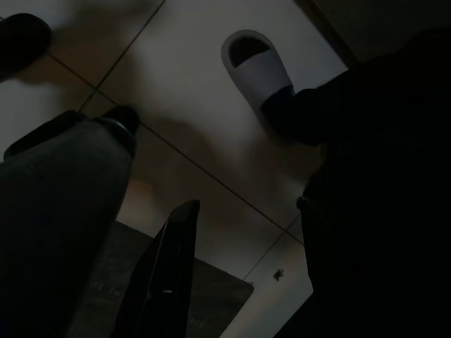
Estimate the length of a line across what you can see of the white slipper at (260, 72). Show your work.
Real size: about 9.9 cm
Edges: (237, 88), (281, 59)
Apparent size = sqrt((281 - 237)^2 + (88 - 59)^2) = 53 px
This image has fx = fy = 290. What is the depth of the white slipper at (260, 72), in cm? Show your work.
Depth = focal length * real size / apparent size = 290 * 9.9 / 53 = 54.2 cm
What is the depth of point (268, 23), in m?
0.576
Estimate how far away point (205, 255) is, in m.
0.692
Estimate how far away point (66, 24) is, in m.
0.486
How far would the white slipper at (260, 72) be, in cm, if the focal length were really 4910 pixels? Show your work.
Depth = focal length * real size / apparent size = 4910 * 9.9 / 53 = 917.2 cm
